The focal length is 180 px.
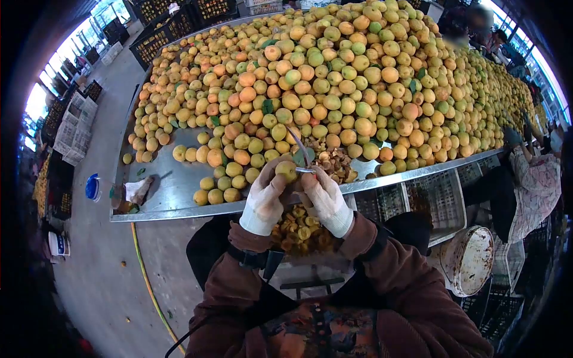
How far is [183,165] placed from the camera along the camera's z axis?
1.716 ft

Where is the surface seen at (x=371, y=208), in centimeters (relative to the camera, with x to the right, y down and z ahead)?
(37.6, 18.1, 86.5)

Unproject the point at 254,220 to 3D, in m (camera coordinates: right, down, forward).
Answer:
(-0.074, 0.082, 0.307)

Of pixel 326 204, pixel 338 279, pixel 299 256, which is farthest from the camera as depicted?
pixel 338 279

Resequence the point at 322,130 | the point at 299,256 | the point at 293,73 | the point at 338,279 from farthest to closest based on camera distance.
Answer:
the point at 338,279 → the point at 299,256 → the point at 322,130 → the point at 293,73

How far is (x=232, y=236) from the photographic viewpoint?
1.014 feet

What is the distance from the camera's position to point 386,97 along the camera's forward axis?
44.3 centimetres

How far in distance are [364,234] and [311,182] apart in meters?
0.131

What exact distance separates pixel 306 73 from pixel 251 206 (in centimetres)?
37.4

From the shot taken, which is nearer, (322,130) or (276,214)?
(276,214)

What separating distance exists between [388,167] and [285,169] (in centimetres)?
31.4

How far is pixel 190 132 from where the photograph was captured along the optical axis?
55.7cm

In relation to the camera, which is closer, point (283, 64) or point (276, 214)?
point (276, 214)

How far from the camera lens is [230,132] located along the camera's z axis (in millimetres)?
459

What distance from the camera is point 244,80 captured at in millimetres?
462

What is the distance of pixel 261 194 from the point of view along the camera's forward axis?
303 mm

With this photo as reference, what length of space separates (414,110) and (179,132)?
30.47 inches

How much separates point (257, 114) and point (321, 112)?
0.177 meters

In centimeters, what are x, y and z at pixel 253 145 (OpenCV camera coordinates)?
(-11.1, -6.9, 45.5)

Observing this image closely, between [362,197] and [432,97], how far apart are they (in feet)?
2.049

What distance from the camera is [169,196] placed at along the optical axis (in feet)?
1.598

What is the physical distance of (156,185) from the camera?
0.497 m
